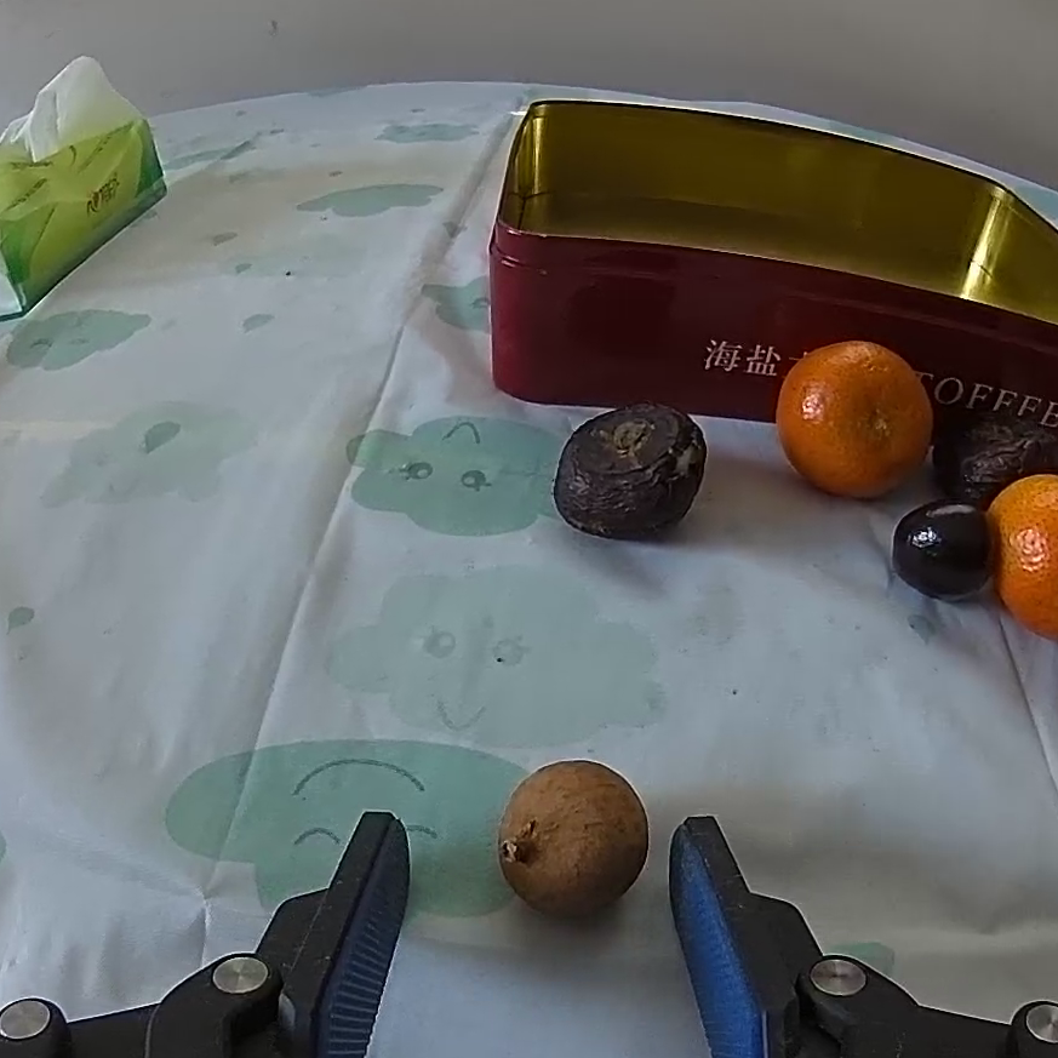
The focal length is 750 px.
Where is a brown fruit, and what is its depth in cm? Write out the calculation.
Position in the image: (576, 822)
Opposite edges: (573, 760), (573, 916)
Size in the image = 916 − 760 = 156 px
Physical size ≈ 2.5 cm
Depth = focal length × physical size / size in the image = 750 × 2.5 / 156 = 12.0 cm
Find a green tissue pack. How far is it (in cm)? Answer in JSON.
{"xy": [70, 171], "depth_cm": 25.7}
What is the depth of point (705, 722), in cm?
14.4
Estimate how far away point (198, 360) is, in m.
0.221
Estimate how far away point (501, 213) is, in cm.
17.6
